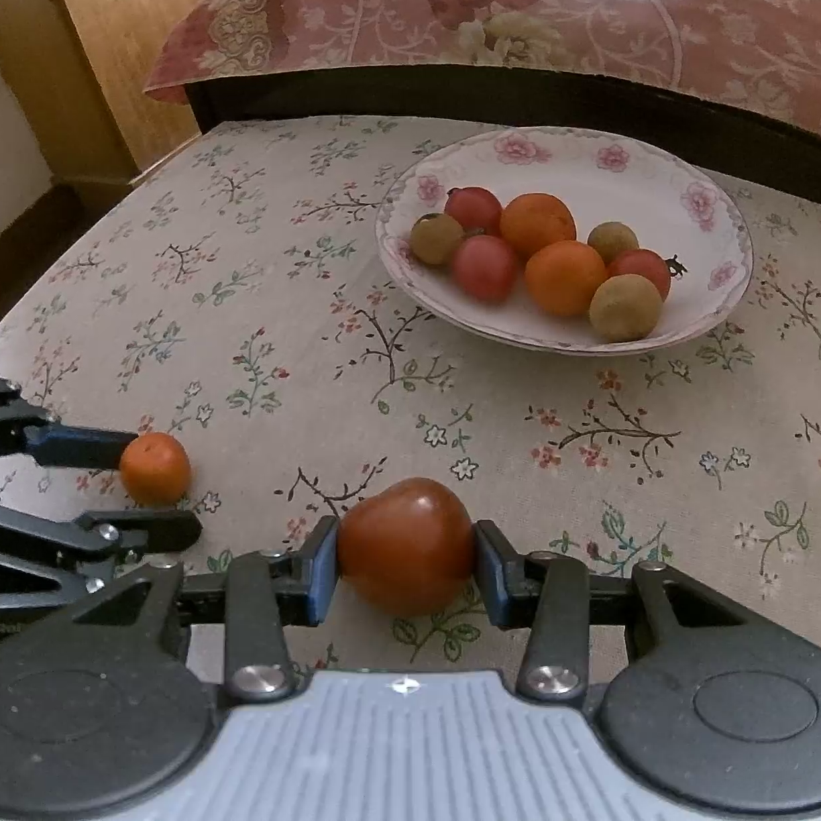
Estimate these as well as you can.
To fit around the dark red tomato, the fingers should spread 3.8 cm.
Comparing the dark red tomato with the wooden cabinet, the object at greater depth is the wooden cabinet.
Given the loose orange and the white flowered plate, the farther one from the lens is the white flowered plate.
